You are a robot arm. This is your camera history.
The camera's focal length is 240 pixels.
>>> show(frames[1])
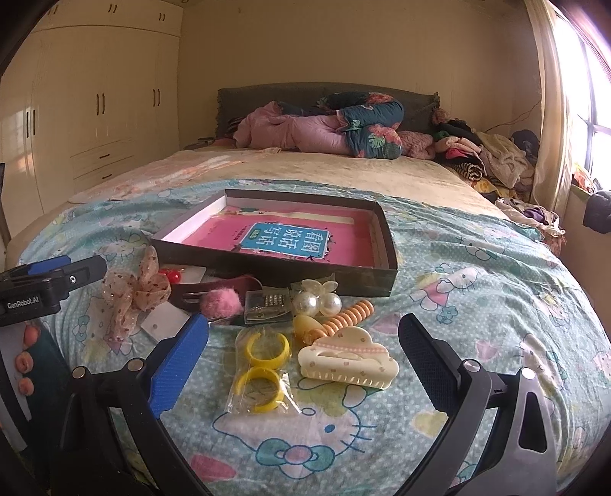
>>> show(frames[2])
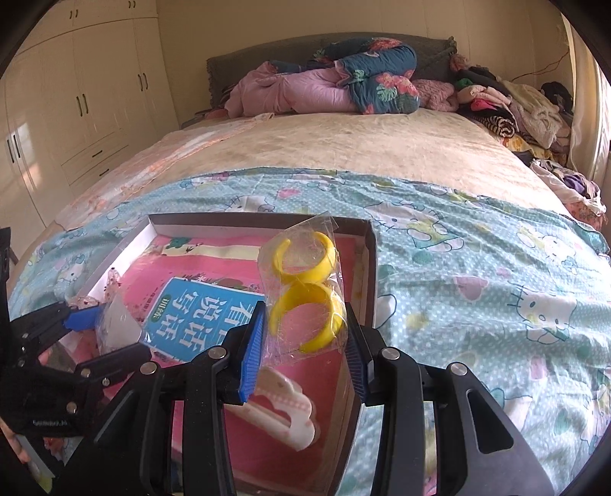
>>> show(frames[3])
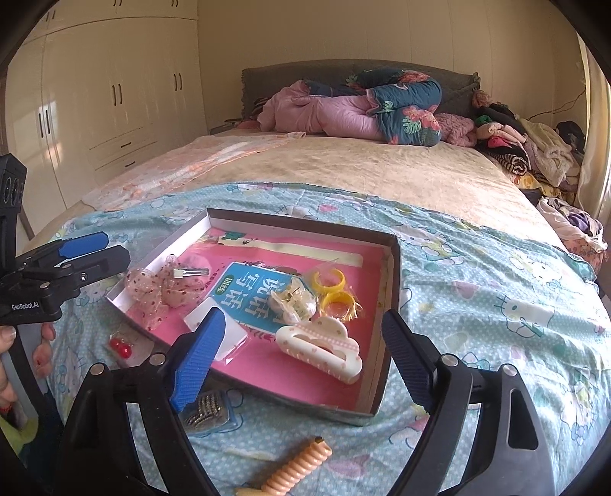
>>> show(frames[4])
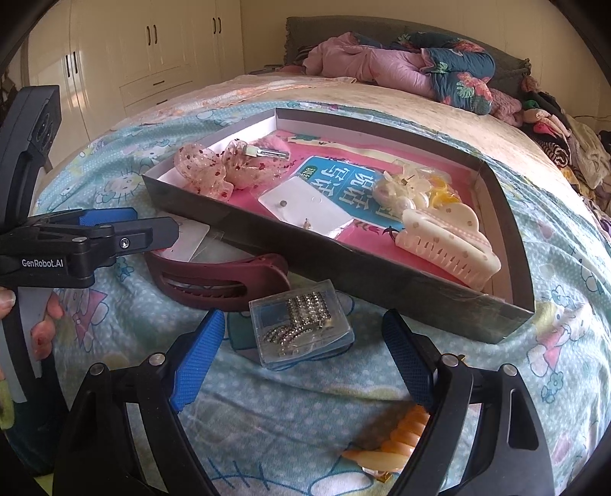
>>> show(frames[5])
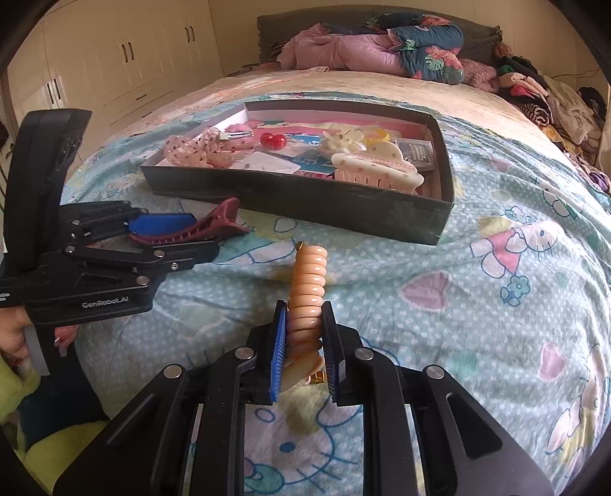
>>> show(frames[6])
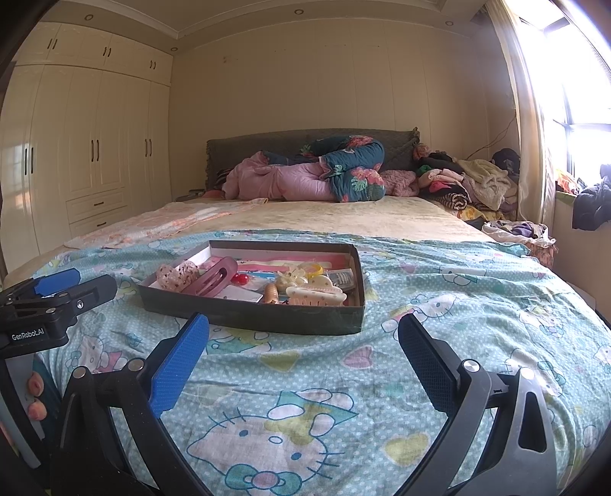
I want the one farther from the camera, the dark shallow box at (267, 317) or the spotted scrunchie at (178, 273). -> The spotted scrunchie.
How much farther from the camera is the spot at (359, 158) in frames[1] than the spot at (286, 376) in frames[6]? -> 96.5 centimeters.
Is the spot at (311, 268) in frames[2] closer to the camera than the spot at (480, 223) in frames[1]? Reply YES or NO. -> YES.
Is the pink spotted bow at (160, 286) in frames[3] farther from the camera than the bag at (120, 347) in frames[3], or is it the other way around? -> The pink spotted bow.
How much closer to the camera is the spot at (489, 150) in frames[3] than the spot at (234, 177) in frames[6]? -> 76.0 centimeters.
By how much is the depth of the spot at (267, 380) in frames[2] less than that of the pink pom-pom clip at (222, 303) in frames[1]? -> 7.5 centimeters.
